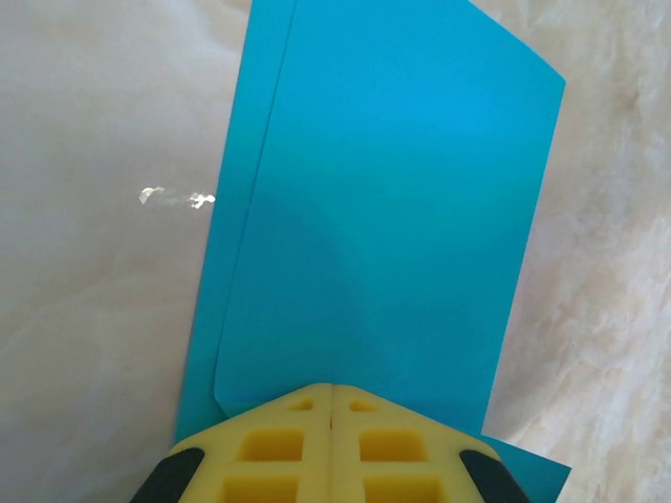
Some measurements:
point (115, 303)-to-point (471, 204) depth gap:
4.5 centimetres
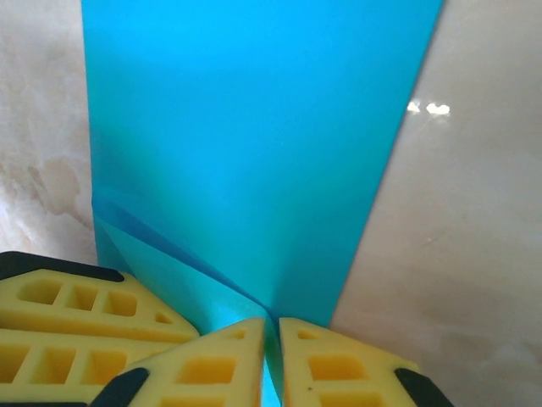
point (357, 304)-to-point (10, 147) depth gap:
7.1 centimetres
